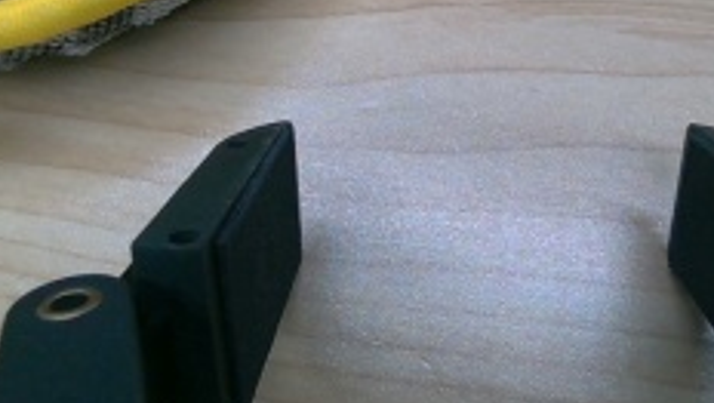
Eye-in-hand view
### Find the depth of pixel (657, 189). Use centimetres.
Estimated at 11.1 centimetres.

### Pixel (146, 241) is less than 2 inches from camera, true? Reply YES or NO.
NO

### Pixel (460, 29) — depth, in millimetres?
Roughly 127 millimetres.

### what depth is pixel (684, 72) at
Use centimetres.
Somewhere near 11.9 centimetres.

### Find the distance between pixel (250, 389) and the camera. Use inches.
About 3.0 inches.

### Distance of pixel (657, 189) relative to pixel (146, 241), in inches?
Straight line: 3.3 inches.

